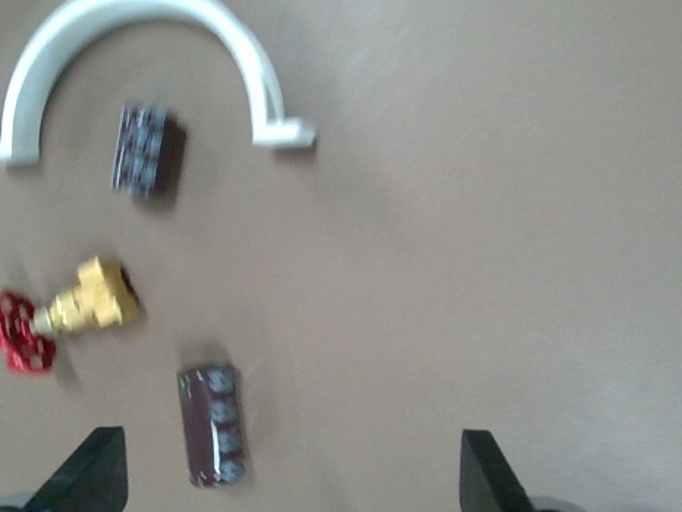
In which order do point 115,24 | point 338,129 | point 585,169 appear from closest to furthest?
point 585,169 < point 338,129 < point 115,24

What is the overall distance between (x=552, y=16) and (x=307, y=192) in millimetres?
155

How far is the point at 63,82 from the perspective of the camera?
1.112ft

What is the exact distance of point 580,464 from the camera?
0.961 ft

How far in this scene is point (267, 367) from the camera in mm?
321

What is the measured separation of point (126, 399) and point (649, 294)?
0.964 ft

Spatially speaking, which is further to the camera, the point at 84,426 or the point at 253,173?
the point at 84,426

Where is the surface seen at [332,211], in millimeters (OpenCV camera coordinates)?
(-5, -24, 311)

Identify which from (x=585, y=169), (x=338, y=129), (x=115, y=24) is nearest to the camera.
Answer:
(x=585, y=169)

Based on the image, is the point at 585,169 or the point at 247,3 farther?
the point at 247,3

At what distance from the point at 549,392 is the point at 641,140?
13.5 centimetres

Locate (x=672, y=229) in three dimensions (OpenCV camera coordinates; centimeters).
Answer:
(16.3, -1.3, 28.1)

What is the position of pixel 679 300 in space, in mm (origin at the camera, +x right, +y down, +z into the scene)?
(166, 22, 282)

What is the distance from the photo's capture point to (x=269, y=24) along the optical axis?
314 mm

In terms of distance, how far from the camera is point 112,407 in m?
0.340

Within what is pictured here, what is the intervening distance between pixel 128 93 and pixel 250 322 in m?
0.154

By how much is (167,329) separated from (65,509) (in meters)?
0.219

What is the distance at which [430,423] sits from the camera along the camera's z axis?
0.306m

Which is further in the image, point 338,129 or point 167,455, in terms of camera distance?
point 167,455

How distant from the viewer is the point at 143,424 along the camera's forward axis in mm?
337

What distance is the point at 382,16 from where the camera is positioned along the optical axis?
11.93 inches

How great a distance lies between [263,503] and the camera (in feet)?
1.066

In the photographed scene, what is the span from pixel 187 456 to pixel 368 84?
0.228 metres
